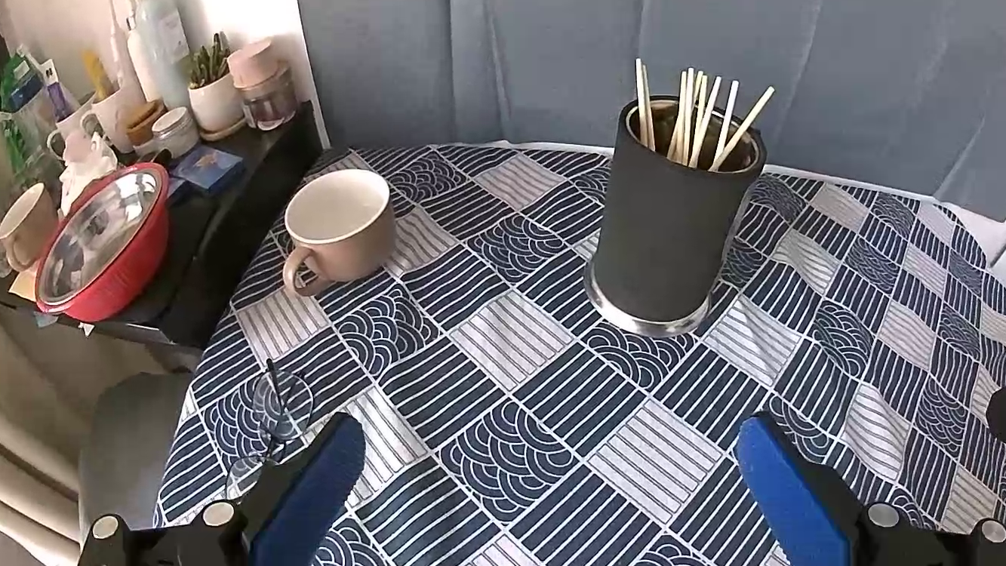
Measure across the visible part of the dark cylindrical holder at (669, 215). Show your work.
True size ≈ 9.5 cm
Edge pixels: (604, 210), (729, 237)
Size in the image = √((729 − 604)² + (237 − 210)²) = 128 px
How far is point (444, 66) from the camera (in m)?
0.472
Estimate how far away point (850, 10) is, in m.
0.372
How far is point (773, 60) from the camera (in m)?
0.440
